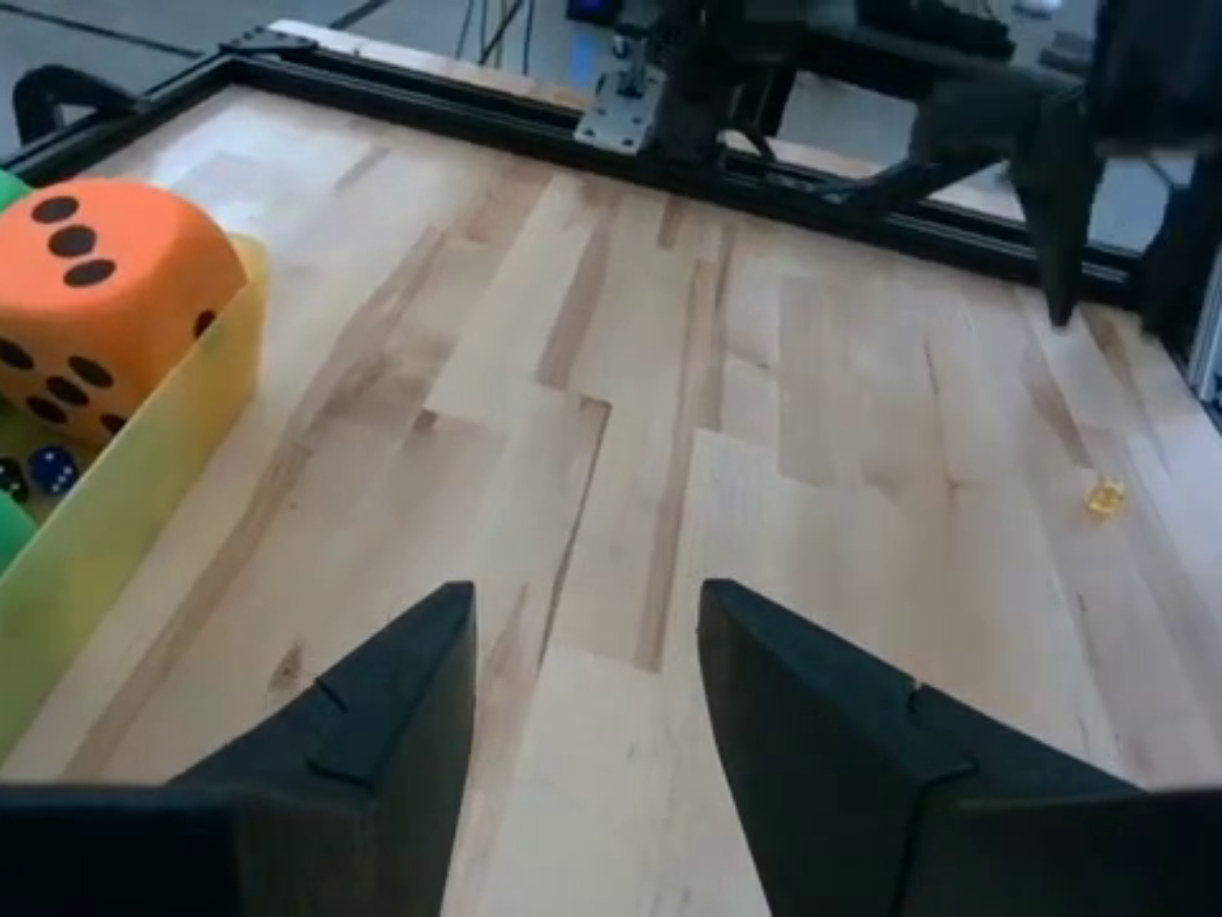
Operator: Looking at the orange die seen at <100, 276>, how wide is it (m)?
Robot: About 0.087 m
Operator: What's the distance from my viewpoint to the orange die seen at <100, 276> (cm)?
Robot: About 29.1 cm
